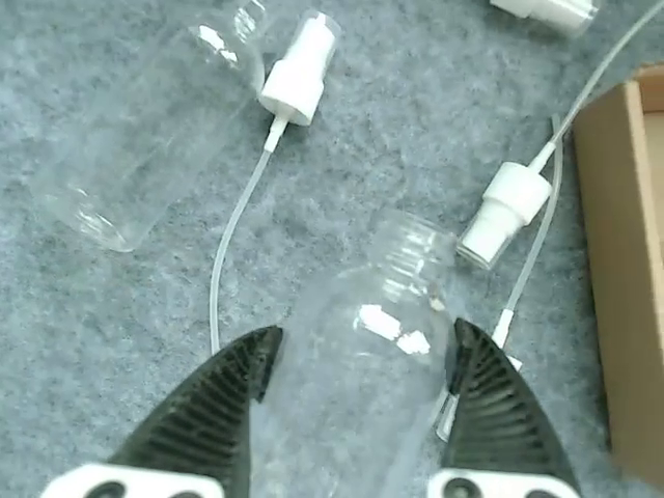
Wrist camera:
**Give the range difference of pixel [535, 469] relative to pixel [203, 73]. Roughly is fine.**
Approx. -13cm.

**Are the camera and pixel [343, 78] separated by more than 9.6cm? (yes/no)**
Yes.

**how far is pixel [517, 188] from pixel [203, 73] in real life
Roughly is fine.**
Approx. 14cm.

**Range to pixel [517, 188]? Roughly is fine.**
Approx. 19cm.

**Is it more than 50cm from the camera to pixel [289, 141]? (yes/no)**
No.

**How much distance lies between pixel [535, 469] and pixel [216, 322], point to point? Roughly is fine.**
Approx. 15cm.

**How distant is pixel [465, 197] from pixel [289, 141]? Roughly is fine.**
Approx. 8cm.

